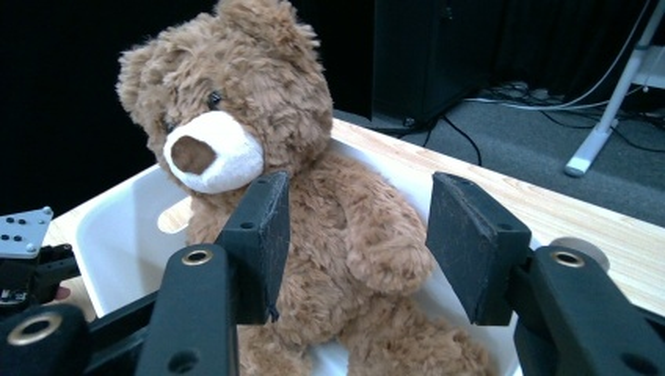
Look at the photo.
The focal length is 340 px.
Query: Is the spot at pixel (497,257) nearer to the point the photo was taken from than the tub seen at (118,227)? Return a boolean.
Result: true
